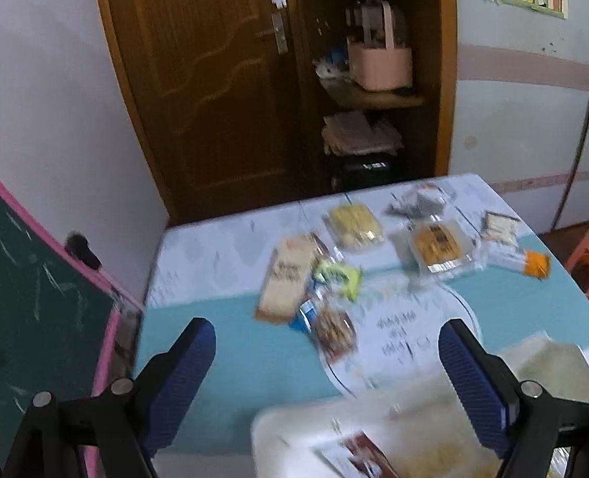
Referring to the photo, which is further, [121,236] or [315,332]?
[121,236]

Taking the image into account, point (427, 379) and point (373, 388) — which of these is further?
point (373, 388)

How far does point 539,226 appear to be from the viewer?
3.932ft

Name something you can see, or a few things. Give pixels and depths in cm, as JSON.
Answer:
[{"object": "tan biscuit box", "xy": [287, 276], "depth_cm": 42.2}, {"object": "nut bag", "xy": [333, 332], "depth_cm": 34.8}, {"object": "yellow cake", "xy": [356, 224], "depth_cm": 47.6}, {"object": "red-and-brown snack packet", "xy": [366, 470], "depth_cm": 22.6}, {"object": "white tray", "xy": [285, 465], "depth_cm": 25.5}]

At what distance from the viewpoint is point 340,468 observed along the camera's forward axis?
0.767ft

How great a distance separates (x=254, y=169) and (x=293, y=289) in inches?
51.66

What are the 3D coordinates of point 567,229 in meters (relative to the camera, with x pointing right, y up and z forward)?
(1.462, 0.051, 1.222)

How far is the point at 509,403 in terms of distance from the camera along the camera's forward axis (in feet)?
0.192

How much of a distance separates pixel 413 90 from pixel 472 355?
104.1 cm

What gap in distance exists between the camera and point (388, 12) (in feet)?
2.458

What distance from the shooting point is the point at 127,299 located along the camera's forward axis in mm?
677

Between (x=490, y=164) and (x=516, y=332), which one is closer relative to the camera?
(x=516, y=332)

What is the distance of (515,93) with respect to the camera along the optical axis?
2.556ft

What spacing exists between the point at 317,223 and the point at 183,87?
46.36 inches

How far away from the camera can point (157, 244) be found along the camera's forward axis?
5.046 feet

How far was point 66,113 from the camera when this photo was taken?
84.8cm

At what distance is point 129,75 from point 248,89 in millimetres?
604

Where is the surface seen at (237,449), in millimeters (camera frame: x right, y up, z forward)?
(-66, -226, 281)
